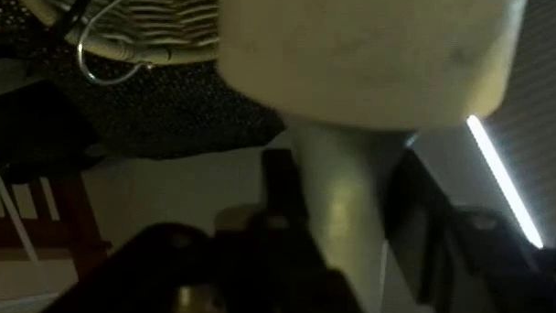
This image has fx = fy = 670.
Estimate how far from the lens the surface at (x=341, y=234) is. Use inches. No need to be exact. 6 in
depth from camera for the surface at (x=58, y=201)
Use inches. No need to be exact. 56 in
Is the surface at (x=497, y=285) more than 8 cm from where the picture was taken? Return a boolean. True
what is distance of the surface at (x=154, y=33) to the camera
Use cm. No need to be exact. 36 cm
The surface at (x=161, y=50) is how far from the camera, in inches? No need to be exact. 14 in
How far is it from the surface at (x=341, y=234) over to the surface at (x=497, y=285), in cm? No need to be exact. 6 cm
